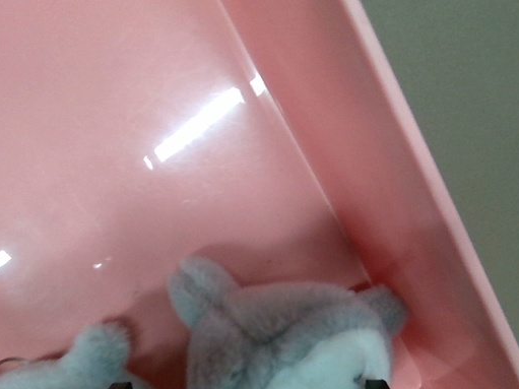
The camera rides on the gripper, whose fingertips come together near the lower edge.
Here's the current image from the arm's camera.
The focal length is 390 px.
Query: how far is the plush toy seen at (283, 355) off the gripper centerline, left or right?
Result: Right by 1.4 centimetres
